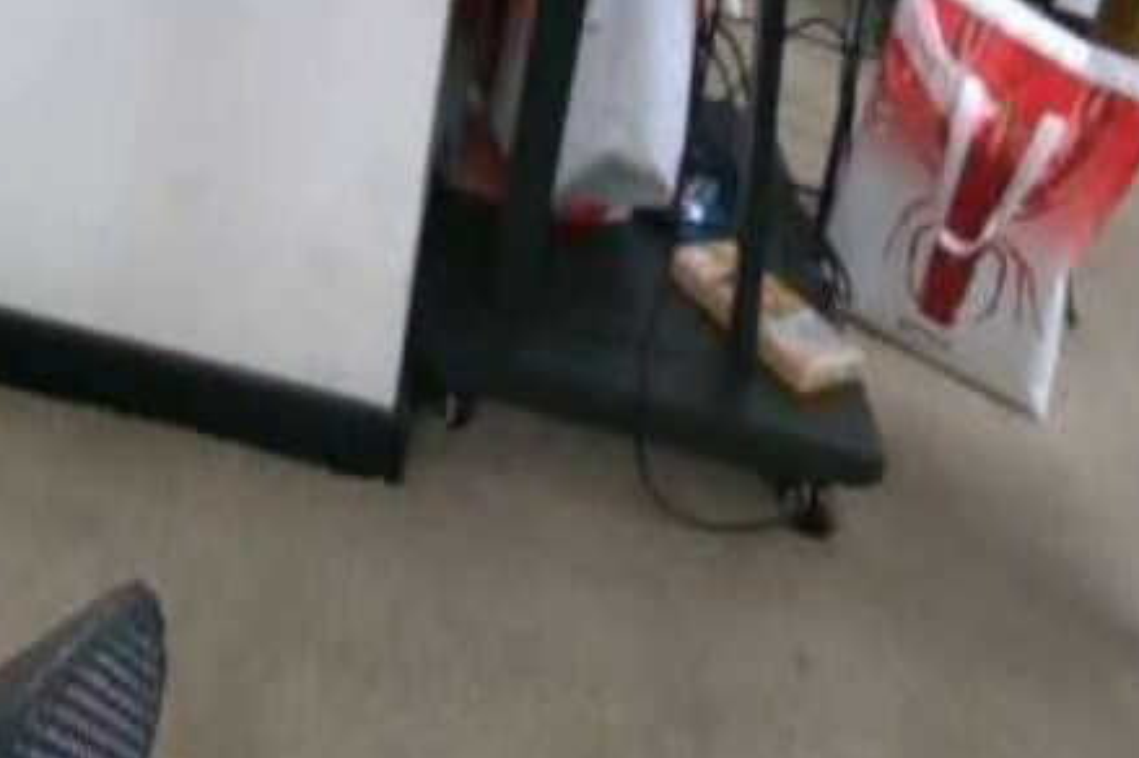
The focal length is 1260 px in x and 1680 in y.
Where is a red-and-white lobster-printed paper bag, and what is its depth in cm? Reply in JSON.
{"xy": [1007, 133], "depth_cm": 133.0}
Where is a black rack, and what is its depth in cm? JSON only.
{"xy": [548, 320], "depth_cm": 109.9}
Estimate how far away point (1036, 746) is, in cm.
99.5
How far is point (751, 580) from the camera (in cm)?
104.7
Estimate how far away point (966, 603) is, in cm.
111.4
